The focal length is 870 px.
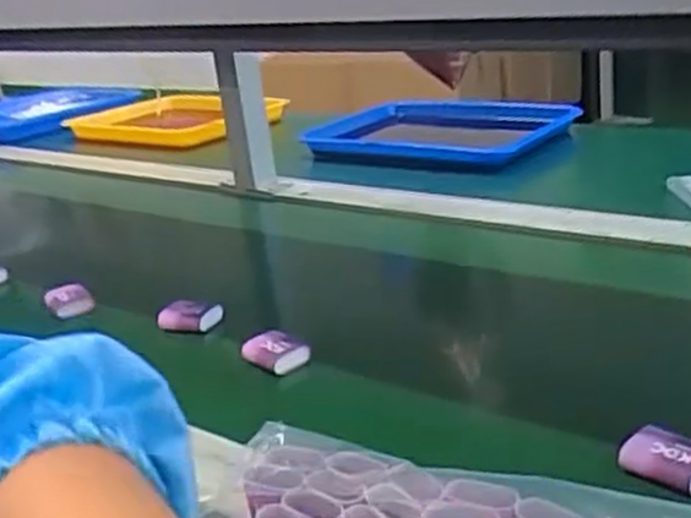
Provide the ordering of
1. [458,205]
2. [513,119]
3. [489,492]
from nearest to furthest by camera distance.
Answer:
[489,492] → [458,205] → [513,119]

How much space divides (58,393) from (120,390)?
0.079 ft

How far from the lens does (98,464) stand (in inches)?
10.94

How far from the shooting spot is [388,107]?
1362 mm

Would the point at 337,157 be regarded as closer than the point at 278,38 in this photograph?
No

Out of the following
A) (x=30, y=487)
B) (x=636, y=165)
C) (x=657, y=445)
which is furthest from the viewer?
(x=636, y=165)

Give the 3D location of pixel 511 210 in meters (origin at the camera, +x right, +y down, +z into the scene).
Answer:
(0.169, -0.050, 0.879)

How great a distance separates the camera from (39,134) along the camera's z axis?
1619 mm

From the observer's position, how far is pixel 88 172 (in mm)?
1316

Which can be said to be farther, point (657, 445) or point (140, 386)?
point (657, 445)

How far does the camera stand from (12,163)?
1.46 m

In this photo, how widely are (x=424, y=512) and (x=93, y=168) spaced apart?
106.8 centimetres

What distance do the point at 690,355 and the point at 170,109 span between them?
43.92 inches

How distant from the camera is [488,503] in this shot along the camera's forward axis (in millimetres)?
387

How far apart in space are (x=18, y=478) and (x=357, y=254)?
2.188ft

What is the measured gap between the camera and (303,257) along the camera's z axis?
954 mm

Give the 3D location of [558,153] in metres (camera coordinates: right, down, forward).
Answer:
(0.290, -0.144, 1.176)

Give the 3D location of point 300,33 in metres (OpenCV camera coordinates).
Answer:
(-0.024, -0.120, 0.464)

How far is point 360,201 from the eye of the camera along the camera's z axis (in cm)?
99.1

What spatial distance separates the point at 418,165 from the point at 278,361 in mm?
531

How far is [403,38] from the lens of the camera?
0.43 m

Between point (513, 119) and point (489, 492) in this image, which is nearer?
point (489, 492)

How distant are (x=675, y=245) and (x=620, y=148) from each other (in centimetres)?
43.8
